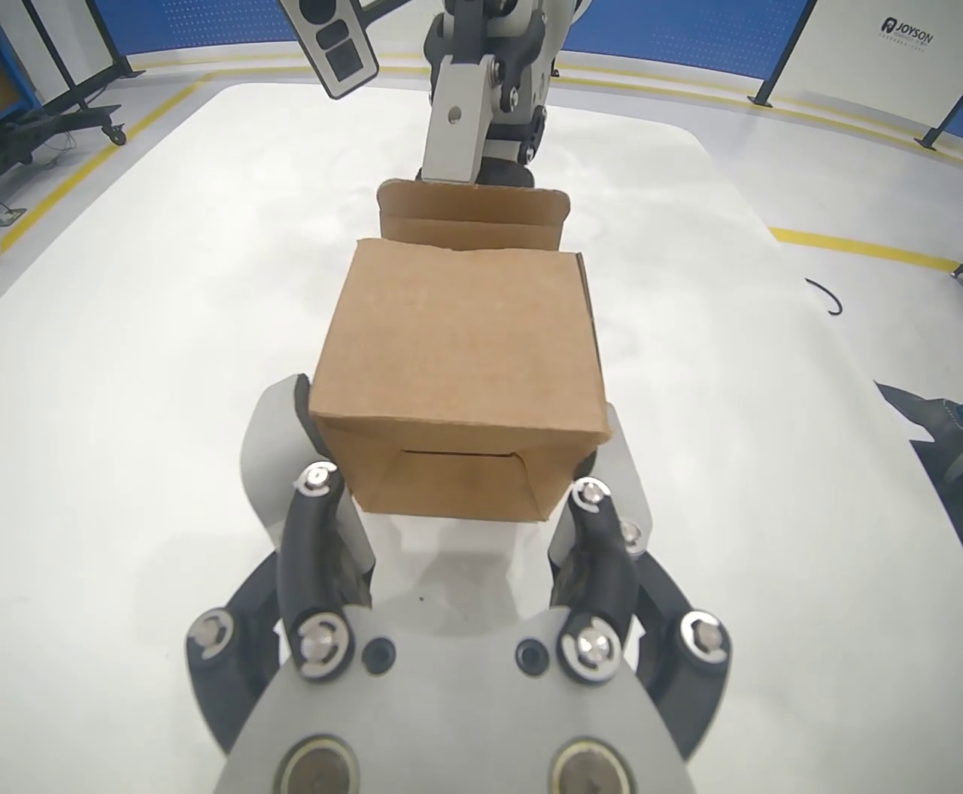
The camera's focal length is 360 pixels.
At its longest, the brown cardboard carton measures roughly 12 cm.
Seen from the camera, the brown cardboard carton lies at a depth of 11 cm.
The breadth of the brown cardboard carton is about 8 cm.
